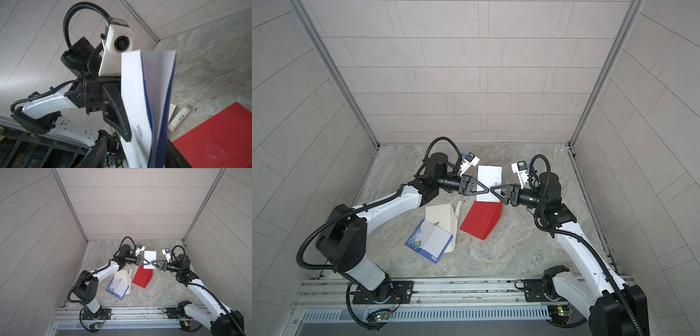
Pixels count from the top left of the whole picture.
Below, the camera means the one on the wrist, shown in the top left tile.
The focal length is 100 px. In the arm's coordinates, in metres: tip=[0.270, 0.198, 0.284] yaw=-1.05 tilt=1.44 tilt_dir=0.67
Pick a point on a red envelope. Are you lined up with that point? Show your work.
Red envelope: pixel (230, 137)
Where the gripper would land if lowered vertically: (132, 144)
Offset right in the image ≈ 0.065 m
Offset up in the image ≈ 0.071 m
Image right, in the arm's axes = (cos(yaw), sin(yaw)) = (cos(-1.05), sin(-1.05)) = (0.498, -0.867)
Image up, in the arm's axes = (-sin(yaw), cos(yaw)) = (0.867, 0.498)
Move = offset right × image right + offset up × image up = 0.065 × (0.498, -0.867) + 0.071 × (0.867, 0.498) = (0.094, -0.021) m
Target = tip + move = (0.270, 0.198) + (0.094, -0.021) = (0.364, 0.177) m
Distance to move = √(0.094² + (-0.021)²) = 0.096 m
Lined up (within 0.02 m)? 0.096 ≥ 0.02, so no
